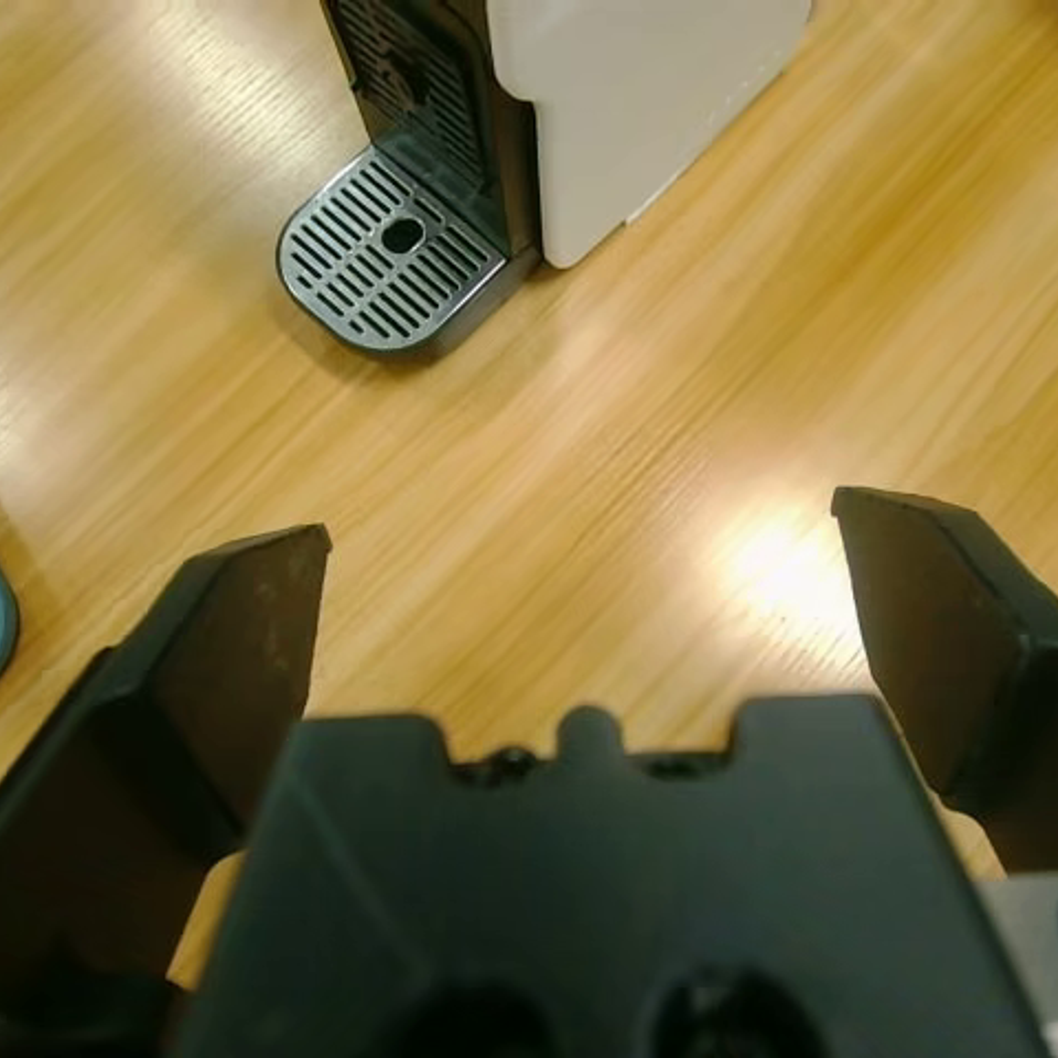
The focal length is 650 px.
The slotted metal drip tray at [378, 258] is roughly 0.08 meters across.
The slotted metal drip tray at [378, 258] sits 0.28 meters from the camera.
